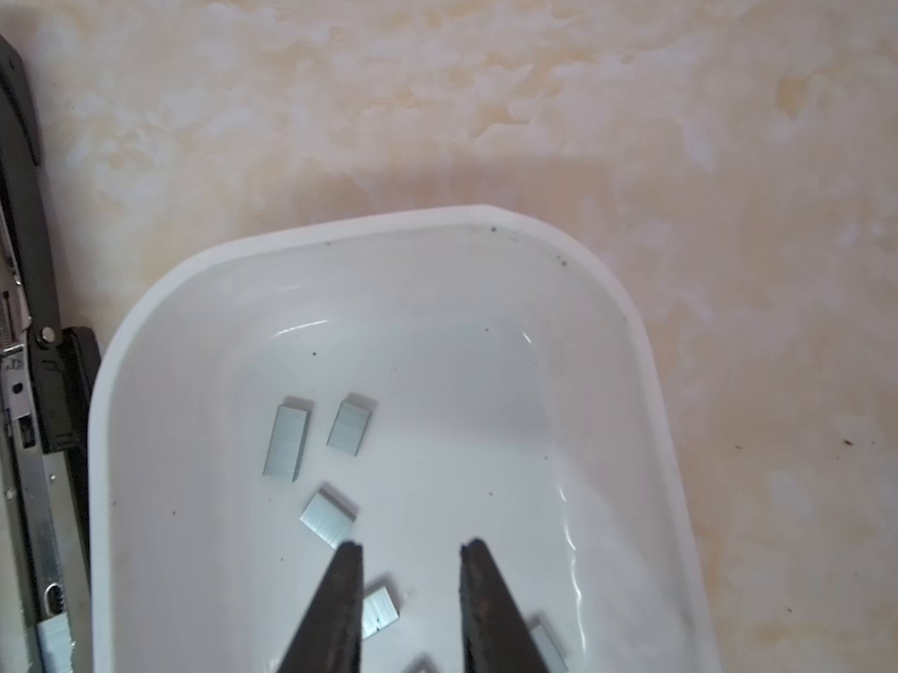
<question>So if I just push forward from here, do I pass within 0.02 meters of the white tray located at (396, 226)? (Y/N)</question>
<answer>N.</answer>
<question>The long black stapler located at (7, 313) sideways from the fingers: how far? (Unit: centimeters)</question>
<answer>Left 15.0 centimeters.</answer>
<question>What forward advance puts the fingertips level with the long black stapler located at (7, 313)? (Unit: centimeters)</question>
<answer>9.8 centimeters.</answer>
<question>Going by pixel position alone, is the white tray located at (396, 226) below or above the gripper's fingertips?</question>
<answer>Above.</answer>
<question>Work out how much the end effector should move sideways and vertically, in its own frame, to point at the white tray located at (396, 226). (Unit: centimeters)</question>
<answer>Left 0.2 centimeters and up 4.0 centimeters.</answer>
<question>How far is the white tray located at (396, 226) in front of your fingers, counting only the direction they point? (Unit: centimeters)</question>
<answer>7.7 centimeters.</answer>
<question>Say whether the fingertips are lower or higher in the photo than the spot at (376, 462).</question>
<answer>Lower.</answer>
